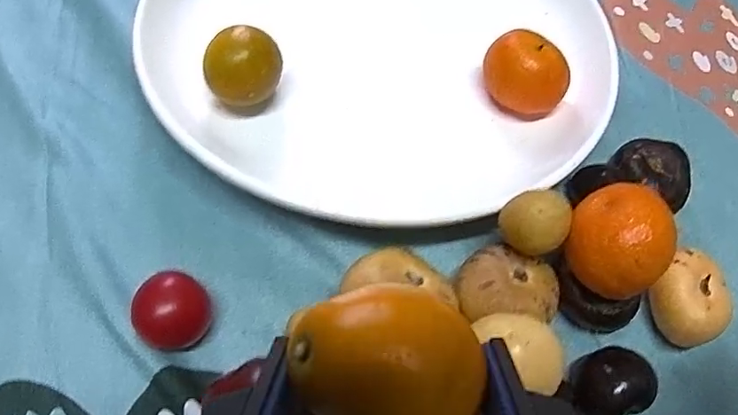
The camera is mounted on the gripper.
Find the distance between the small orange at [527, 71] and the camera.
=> 24.8 cm
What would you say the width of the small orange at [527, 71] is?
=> 4.3 cm
